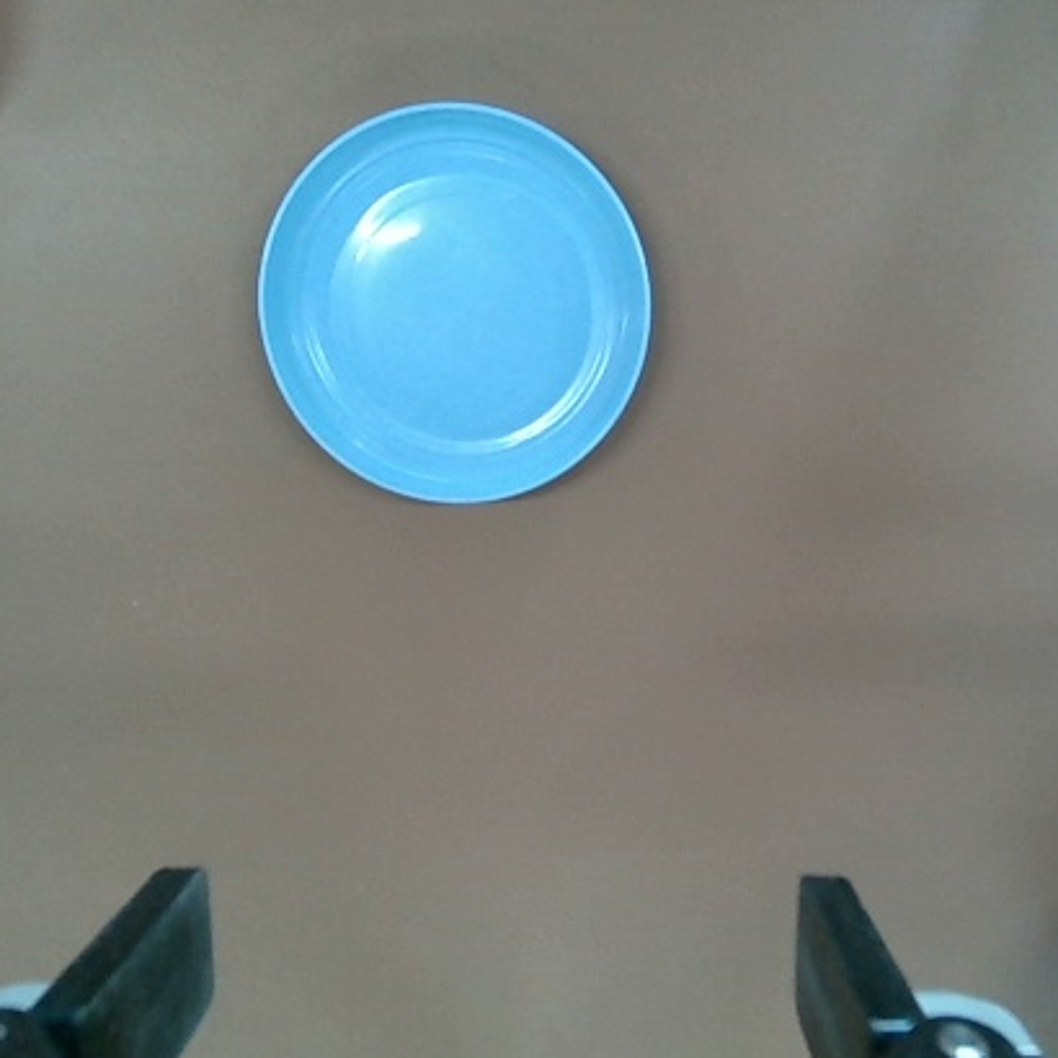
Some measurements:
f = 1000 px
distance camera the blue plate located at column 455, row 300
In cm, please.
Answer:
51.9
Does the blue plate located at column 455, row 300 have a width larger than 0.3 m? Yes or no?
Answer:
no
